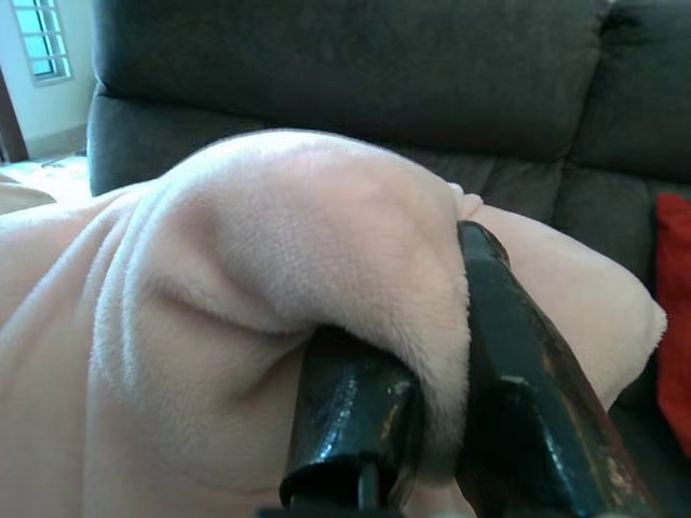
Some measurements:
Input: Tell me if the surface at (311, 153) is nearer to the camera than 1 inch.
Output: no
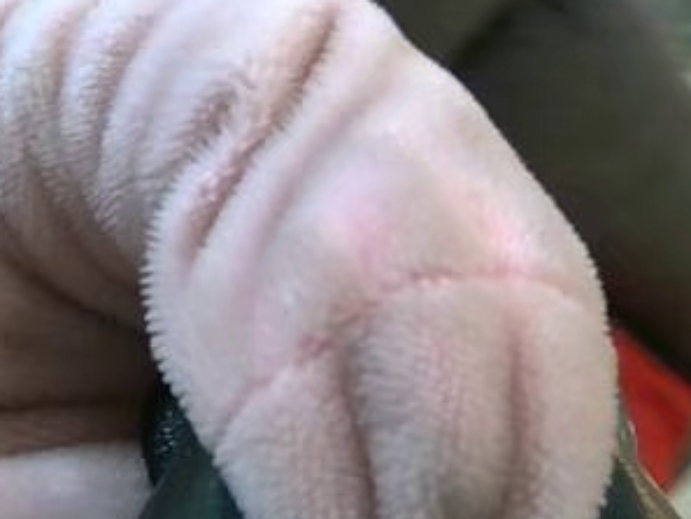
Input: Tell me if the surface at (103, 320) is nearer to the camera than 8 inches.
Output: yes
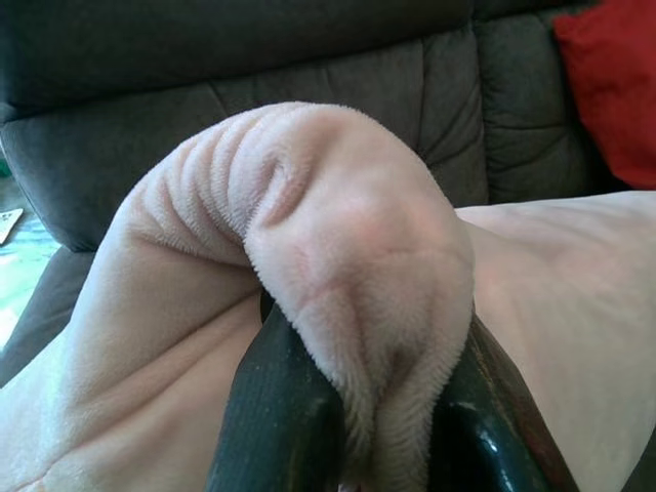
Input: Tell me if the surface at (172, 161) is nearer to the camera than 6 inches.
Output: yes
